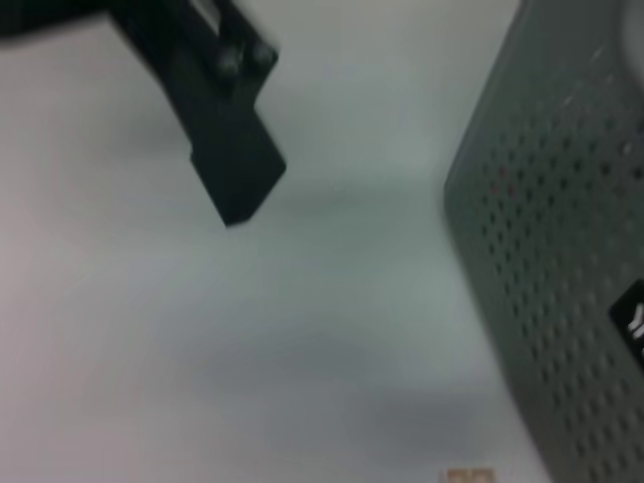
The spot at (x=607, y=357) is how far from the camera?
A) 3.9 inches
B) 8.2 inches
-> B) 8.2 inches
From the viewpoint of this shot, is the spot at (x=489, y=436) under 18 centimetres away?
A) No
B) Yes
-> A) No
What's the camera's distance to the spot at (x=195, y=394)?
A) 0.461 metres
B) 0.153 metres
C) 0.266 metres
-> C) 0.266 metres
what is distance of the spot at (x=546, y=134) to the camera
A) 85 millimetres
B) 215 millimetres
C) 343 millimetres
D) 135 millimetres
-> B) 215 millimetres
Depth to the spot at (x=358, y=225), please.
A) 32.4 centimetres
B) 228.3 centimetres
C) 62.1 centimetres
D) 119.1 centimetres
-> A) 32.4 centimetres
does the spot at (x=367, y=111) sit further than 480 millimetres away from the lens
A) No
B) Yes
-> A) No
